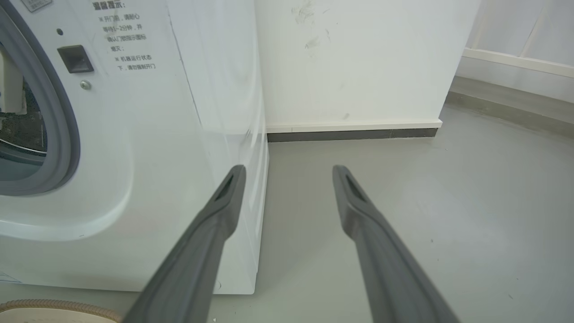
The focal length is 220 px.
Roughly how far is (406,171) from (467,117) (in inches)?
21.70

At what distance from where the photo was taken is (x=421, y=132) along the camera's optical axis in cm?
87.6

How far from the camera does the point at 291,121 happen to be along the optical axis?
34.00 inches

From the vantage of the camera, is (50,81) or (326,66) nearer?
(50,81)

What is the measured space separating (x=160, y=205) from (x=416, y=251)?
21.84 inches

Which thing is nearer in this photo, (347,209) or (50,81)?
(347,209)

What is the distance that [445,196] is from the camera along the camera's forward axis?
653 mm

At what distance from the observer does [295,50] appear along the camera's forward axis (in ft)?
2.334

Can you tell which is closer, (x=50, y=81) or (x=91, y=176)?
(x=50, y=81)

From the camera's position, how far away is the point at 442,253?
515 millimetres

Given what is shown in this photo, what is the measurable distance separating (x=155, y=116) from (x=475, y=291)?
64.9cm

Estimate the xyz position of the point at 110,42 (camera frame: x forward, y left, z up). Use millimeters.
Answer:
(156, 127, 84)

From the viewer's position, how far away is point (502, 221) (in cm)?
57.2

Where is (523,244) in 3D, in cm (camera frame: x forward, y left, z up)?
(51.4, -58.8, -21.1)

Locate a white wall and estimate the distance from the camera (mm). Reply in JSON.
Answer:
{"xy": [358, 58], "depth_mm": 720}

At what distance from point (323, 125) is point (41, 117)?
75.8 cm

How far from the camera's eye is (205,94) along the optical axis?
208mm

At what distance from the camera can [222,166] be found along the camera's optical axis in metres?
0.258
